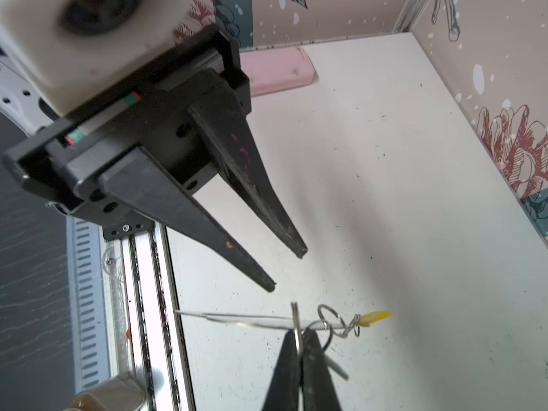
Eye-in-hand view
In camera coordinates, the surface at x=53, y=409 has a depth of 14 in.
Measured from the camera, the farther of the surface at x=404, y=245 and the surface at x=51, y=164 is the surface at x=404, y=245.
From the look of it, the surface at x=76, y=180 is 4 in from the camera.
The depth of the surface at x=523, y=307 is 16 in.
The z-distance from the camera to the surface at x=513, y=348 is 16 in.
